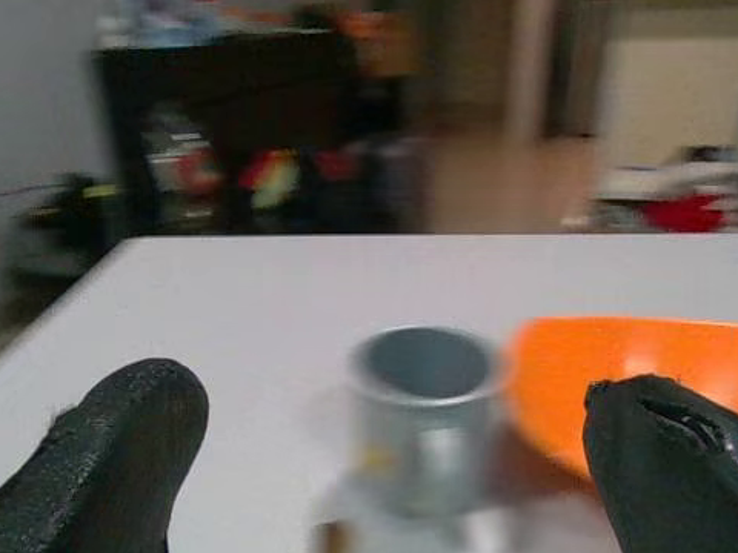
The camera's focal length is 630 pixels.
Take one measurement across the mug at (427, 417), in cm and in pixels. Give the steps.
Actual size: about 12.7 cm
Endpoints: (424, 327), (431, 518)
Apparent size = sqrt((431 - 424)^2 + (518 - 327)^2) = 191 px
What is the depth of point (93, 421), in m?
0.075
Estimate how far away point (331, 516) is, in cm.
41.4
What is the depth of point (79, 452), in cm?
7.0
